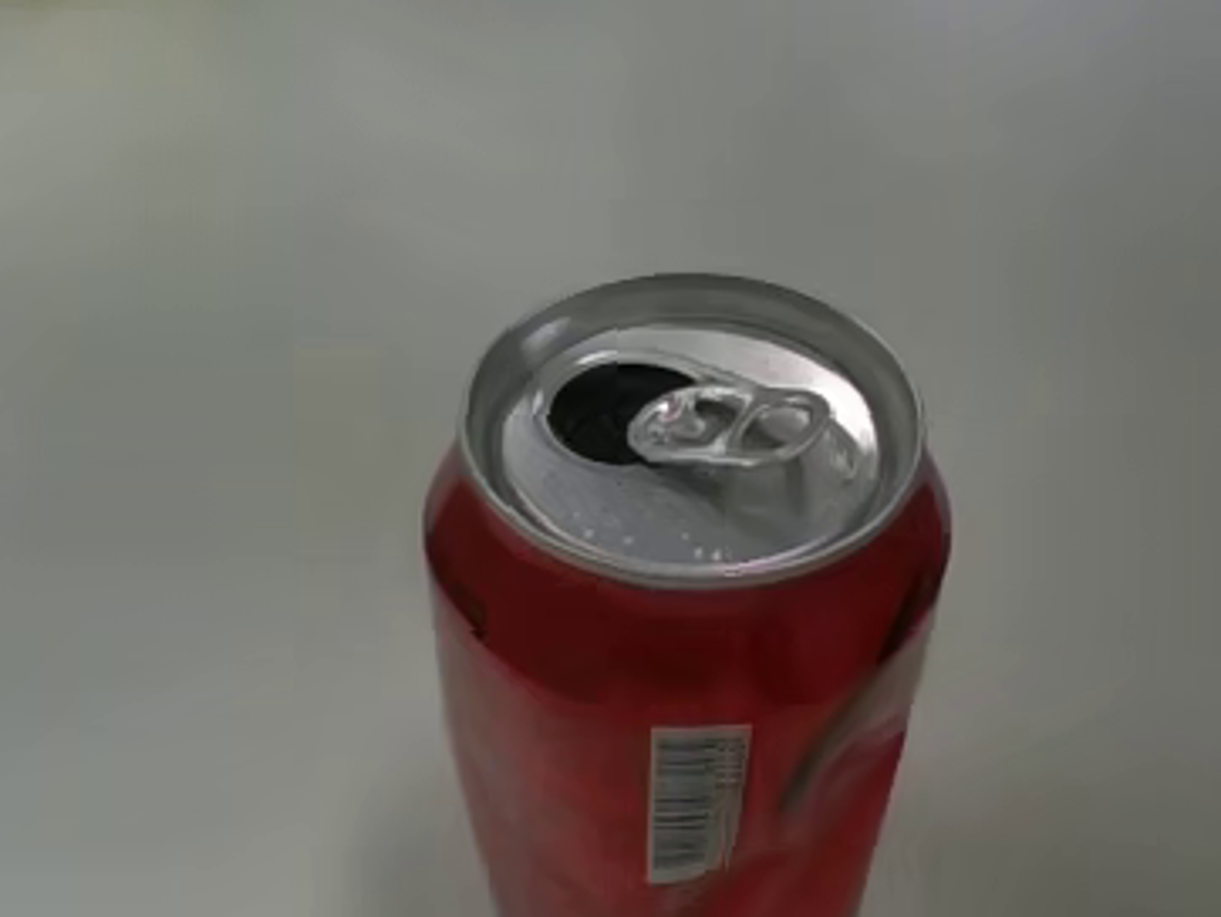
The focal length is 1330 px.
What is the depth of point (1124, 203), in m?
0.399
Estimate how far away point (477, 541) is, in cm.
15.3
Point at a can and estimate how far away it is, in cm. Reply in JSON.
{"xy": [686, 611], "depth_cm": 14.5}
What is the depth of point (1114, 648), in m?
0.288
